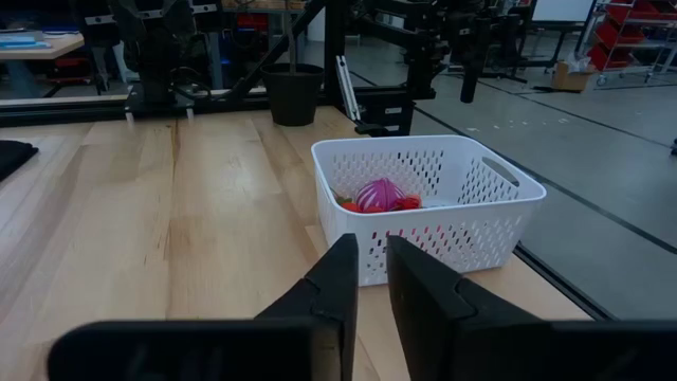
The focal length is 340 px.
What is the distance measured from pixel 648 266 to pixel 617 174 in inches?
40.28

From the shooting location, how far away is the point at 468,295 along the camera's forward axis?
66 millimetres

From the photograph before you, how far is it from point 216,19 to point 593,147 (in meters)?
3.141

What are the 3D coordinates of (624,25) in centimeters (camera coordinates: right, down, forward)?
(306.5, -181.5, 366.1)

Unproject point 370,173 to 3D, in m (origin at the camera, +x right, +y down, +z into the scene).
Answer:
(0.035, -0.025, 0.404)

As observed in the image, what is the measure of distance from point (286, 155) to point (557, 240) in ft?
5.425

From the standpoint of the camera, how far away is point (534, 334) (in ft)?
0.126

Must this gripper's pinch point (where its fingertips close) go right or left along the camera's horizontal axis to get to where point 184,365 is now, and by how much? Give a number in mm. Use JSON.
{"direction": "left", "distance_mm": 27}

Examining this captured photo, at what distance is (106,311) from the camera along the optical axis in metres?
0.274

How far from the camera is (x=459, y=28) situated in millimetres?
651

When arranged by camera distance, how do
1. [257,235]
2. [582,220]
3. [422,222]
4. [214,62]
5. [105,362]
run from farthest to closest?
[214,62]
[582,220]
[257,235]
[422,222]
[105,362]

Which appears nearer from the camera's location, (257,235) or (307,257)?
(307,257)

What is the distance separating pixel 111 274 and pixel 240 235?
120 millimetres

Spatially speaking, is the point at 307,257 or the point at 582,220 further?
the point at 582,220

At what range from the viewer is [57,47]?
162.5 centimetres

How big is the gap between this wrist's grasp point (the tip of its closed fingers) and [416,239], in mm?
177

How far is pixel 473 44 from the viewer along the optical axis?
657mm

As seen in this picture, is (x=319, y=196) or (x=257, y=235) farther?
(x=257, y=235)

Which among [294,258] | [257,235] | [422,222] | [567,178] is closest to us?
[422,222]

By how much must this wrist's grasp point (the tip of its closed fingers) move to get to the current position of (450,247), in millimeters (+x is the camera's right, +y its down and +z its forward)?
(82, 26, 180)

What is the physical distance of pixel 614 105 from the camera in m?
3.846

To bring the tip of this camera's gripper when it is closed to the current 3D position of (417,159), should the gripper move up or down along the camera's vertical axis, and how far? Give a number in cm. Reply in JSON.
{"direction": "up", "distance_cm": 6.1}

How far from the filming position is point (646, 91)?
449.3 cm

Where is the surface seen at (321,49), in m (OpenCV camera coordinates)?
(-0.044, -0.323, 0.761)

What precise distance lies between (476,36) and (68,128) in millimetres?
764

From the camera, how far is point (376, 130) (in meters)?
0.653

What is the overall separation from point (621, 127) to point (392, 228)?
12.927 feet
